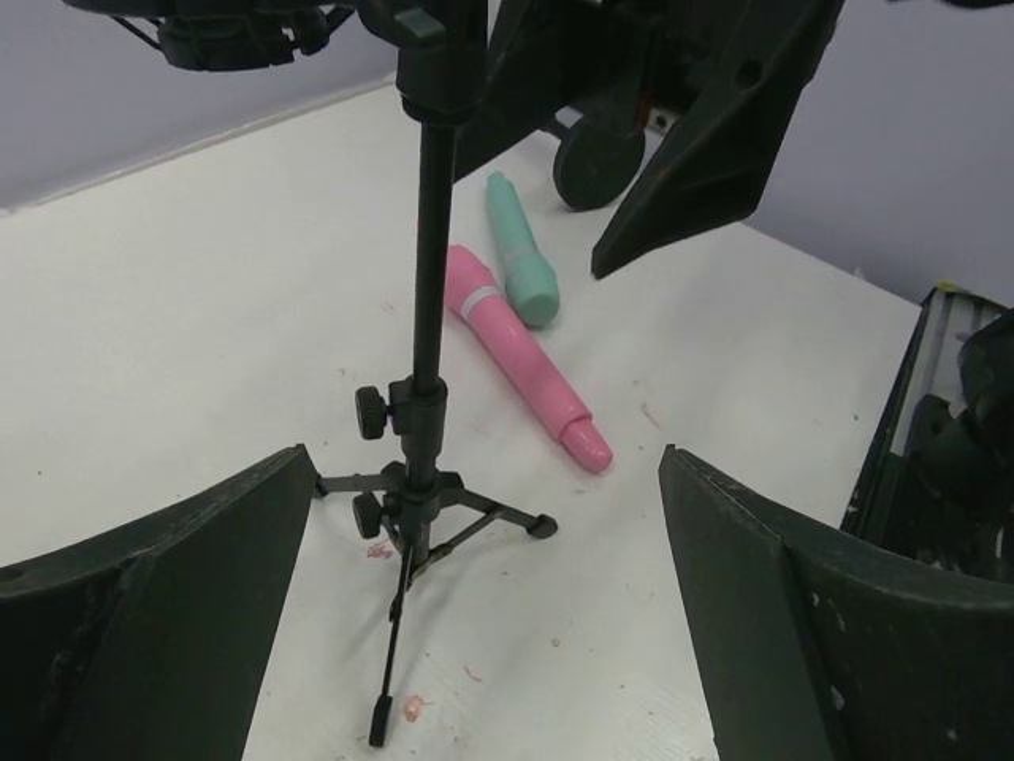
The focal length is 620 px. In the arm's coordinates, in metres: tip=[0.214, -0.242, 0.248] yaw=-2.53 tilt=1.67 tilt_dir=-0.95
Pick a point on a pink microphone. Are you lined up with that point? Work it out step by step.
Pink microphone: at (472, 297)
Spot straight below the gripper: (441, 751)
Gap right in the picture ≈ -0.001 m
Gap up in the picture ≈ 0.318 m
Picture right, in the arm's axes = (cos(yaw), sin(yaw)) = (cos(-2.53), sin(-2.53)) = (-0.819, -0.574)
Picture up, in the arm's axes = (-sin(yaw), cos(yaw)) = (0.574, -0.819)
Move = gap right × picture right + gap up × picture up = -0.001 × (-0.819, -0.574) + 0.318 × (0.574, -0.819) = (0.183, -0.260) m
New position = tip + move = (0.214, -0.242) + (0.183, -0.260) = (0.397, -0.502) m
Distance to move = √(0.183² + (-0.260)²) = 0.318 m
Lined up (within 0.02 m)? 0.318 ≥ 0.02, so no
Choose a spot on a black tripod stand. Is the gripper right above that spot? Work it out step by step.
Black tripod stand: at (438, 35)
Spot straight below the gripper: (441, 751)
Gap right in the picture ≈ -0.021 m
Gap up in the picture ≈ 0.080 m
Picture right, in the arm's axes = (cos(yaw), sin(yaw)) = (cos(-2.53), sin(-2.53)) = (-0.819, -0.574)
Picture up, in the arm's axes = (-sin(yaw), cos(yaw)) = (0.574, -0.819)
Move = gap right × picture right + gap up × picture up = -0.021 × (-0.819, -0.574) + 0.080 × (0.574, -0.819) = (0.063, -0.053) m
New position = tip + move = (0.214, -0.242) + (0.063, -0.053) = (0.277, -0.295) m
Distance to move = √(0.063² + (-0.053)²) = 0.082 m
Lined up (within 0.02 m)? 0.082 ≥ 0.02, so no
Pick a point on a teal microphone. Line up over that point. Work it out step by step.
Teal microphone: at (529, 278)
Spot straight below the gripper: (441, 751)
Gap right in the picture ≈ 0.046 m
Gap up in the picture ≈ 0.342 m
Picture right, in the arm's axes = (cos(yaw), sin(yaw)) = (cos(-2.53), sin(-2.53)) = (-0.819, -0.574)
Picture up, in the arm's axes = (-sin(yaw), cos(yaw)) = (0.574, -0.819)
Move = gap right × picture right + gap up × picture up = 0.046 × (-0.819, -0.574) + 0.342 × (0.574, -0.819) = (0.159, -0.307) m
New position = tip + move = (0.214, -0.242) + (0.159, -0.307) = (0.373, -0.549) m
Distance to move = √(0.159² + (-0.307)²) = 0.346 m
Lined up to begin with (within 0.02 m)? 0.346 ≥ 0.02, so no
